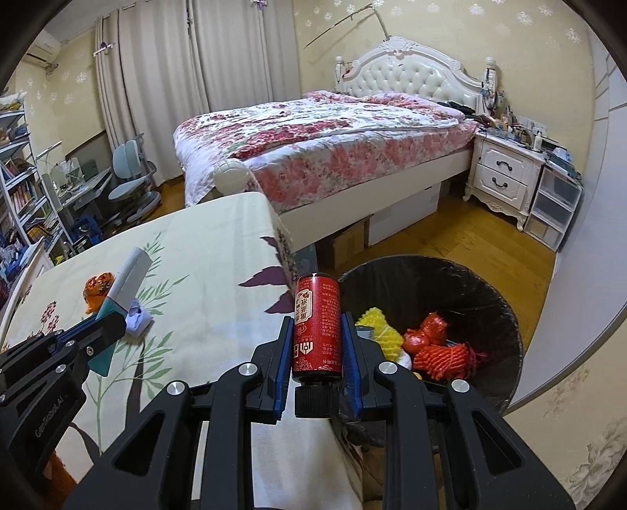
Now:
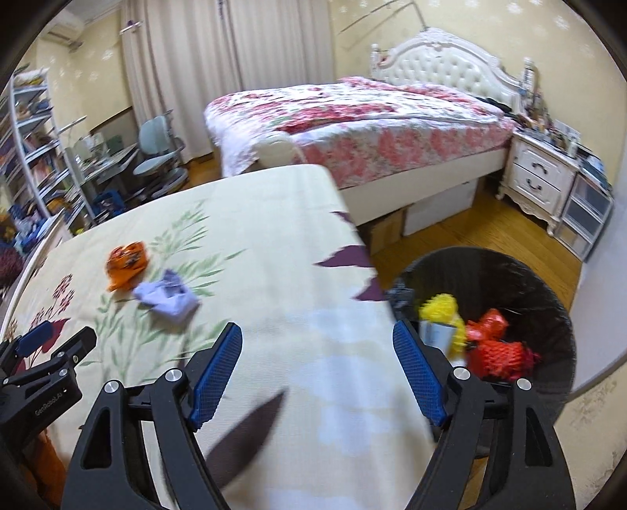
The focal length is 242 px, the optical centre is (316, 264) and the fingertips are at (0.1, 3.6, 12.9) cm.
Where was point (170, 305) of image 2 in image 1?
[131, 322]
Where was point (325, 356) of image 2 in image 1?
[239, 358]
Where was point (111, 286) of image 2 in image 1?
[89, 310]
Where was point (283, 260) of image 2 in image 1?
[216, 282]
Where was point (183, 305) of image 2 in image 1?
[139, 322]
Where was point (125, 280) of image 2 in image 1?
[99, 304]
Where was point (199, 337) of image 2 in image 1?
[151, 346]
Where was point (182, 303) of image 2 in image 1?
[139, 321]
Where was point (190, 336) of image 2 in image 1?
[145, 346]
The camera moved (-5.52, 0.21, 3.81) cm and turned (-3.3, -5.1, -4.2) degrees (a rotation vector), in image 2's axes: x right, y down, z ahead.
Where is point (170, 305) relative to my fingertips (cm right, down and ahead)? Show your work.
Same point in image 1: (131, 322)
Lens distortion: too large to triangulate
Estimated depth: about 15.7 cm
Right of the camera: about -11.1 cm
Down from the camera: about 3.1 cm
From the fingertips = (right, down, depth) - fingertips = (-11.1, 3.1, 15.7) - (0.1, 3.6, 12.9) = (-11.2, -0.5, 2.8) cm
Would closing now pinch that exact spot? no
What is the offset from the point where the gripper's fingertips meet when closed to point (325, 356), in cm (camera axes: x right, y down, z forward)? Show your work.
Same point in image 1: (239, 358)
Lens distortion: too large to triangulate
Estimated depth: about 14.3 cm
Right of the camera: about 0.6 cm
Down from the camera: about 5.8 cm
From the fingertips = (right, down, depth) - fingertips = (0.6, 5.8, 14.3) - (0.1, 3.6, 12.9) = (0.5, 2.2, 1.4) cm
Would closing now pinch that exact spot? no
